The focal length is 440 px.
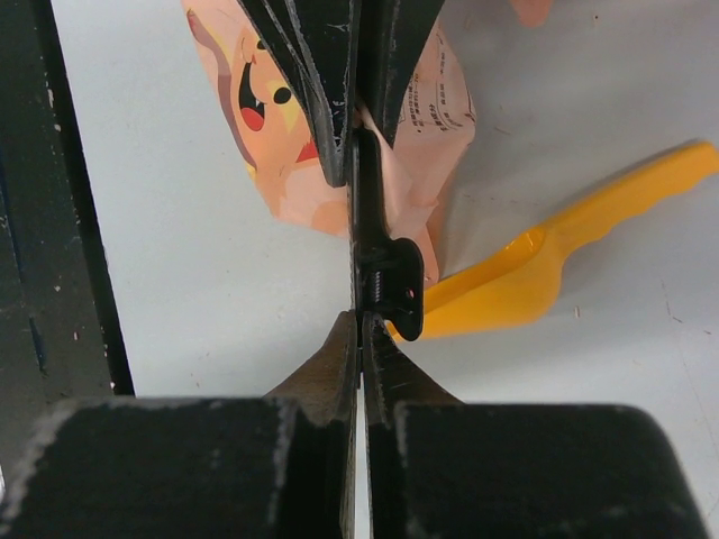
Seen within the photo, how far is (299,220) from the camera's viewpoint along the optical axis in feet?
0.685

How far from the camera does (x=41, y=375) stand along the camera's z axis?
354 millimetres

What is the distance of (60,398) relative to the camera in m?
0.352

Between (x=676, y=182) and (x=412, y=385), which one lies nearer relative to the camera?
(x=412, y=385)

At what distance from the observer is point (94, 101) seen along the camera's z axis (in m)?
0.348

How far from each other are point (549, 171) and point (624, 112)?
0.060 meters

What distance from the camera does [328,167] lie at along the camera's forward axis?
0.156 meters

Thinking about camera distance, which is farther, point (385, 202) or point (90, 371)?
point (90, 371)

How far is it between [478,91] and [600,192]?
4.17 inches

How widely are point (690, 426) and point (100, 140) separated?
474 millimetres

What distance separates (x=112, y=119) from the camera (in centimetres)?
34.6

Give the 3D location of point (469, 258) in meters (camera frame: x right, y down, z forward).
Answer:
(0.072, -0.010, 0.303)

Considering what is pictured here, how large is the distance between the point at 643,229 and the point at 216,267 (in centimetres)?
30.0

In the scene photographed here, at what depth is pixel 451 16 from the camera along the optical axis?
0.991 ft

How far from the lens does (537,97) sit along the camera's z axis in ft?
0.966

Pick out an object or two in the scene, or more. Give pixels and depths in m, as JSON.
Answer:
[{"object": "scoop", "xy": [528, 281], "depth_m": 0.246}]

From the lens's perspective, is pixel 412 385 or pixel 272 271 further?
pixel 272 271

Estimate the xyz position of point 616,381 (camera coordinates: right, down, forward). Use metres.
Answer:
(0.166, 0.072, 0.288)
